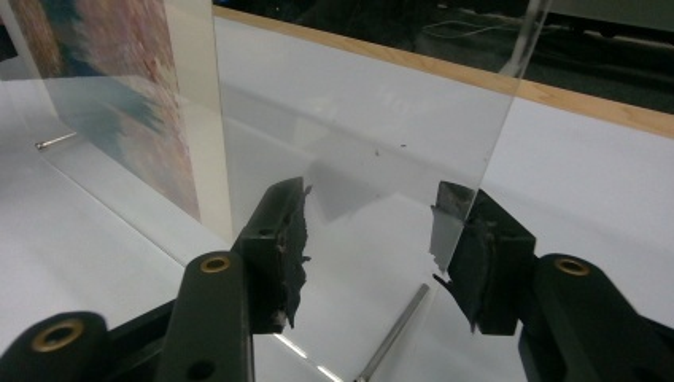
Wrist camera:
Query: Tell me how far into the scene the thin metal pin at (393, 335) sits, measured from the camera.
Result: About 6.9 inches.
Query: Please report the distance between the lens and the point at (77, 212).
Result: About 9.7 inches.
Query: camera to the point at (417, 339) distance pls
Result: About 6.9 inches.
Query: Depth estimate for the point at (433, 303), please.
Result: About 7.3 inches.
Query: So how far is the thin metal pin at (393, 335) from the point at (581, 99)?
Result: About 12.3 inches.
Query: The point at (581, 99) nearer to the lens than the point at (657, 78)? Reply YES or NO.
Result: YES.
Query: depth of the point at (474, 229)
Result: About 3.1 inches.
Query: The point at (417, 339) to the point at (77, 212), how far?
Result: About 9.6 inches.
